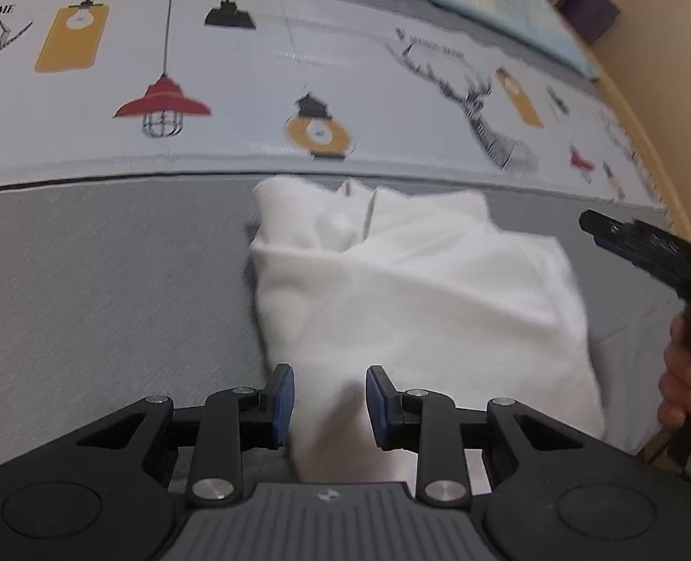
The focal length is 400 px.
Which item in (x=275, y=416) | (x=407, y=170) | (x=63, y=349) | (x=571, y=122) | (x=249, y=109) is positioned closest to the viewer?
(x=275, y=416)

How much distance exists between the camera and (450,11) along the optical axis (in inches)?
23.36

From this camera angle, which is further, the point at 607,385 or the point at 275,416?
the point at 607,385

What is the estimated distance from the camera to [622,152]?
28.45 inches

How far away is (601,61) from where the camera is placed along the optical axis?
1.084 m

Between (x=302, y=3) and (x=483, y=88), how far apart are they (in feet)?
0.932

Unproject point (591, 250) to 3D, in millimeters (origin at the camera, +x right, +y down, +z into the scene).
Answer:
(341, -41, 470)

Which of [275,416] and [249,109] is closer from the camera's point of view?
[275,416]

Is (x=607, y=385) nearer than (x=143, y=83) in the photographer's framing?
No

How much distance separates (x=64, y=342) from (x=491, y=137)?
1.628ft

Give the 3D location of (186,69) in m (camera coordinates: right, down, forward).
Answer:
(-0.144, -0.194, 0.305)

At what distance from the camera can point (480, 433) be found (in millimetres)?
94

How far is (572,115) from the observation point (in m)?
0.647

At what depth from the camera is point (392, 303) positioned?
0.186m

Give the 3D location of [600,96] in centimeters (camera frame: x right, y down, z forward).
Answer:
(69.5, -49.2, 81.9)

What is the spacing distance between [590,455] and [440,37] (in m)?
0.628

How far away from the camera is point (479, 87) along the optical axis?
1.650 ft

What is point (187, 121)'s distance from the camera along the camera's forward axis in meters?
0.285

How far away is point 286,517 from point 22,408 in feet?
0.713

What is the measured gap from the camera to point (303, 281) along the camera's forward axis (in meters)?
0.190

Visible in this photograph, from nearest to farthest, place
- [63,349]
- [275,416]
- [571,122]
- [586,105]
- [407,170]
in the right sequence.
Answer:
[275,416] < [63,349] < [407,170] < [571,122] < [586,105]

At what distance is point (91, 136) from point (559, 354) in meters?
0.355

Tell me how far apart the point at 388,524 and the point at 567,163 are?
0.634 m
